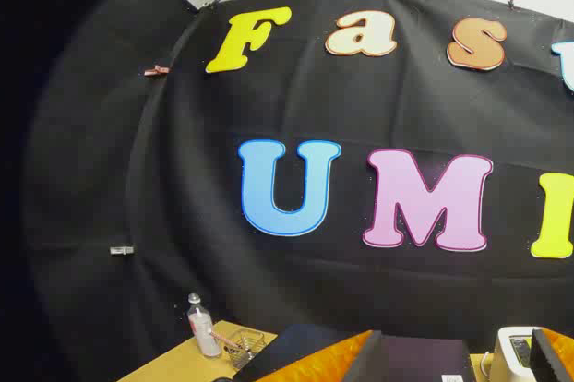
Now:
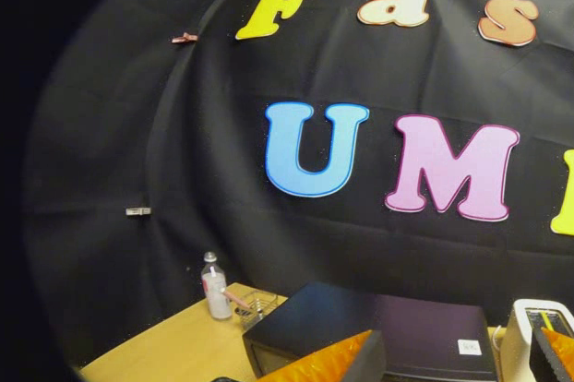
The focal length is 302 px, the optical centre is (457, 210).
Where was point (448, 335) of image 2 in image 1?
[433, 370]
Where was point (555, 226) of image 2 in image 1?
[535, 251]
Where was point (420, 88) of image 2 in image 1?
[390, 119]
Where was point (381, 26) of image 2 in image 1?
[349, 56]
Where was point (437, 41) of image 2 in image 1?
[406, 70]
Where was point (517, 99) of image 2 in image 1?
[488, 124]
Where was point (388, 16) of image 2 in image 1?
[355, 45]
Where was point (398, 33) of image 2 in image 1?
[366, 63]
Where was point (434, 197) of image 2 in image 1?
[411, 232]
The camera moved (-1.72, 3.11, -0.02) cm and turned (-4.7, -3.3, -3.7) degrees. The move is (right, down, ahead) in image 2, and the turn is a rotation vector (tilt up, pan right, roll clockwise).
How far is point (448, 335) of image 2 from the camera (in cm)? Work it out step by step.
Same point in image 1: (433, 370)
Lens distortion: too large to triangulate
Depth by eye ≈ 40.5 cm
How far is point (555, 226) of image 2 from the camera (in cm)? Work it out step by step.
Same point in image 1: (535, 251)
Lens distortion: too large to triangulate
Depth by eye ≈ 96.8 cm
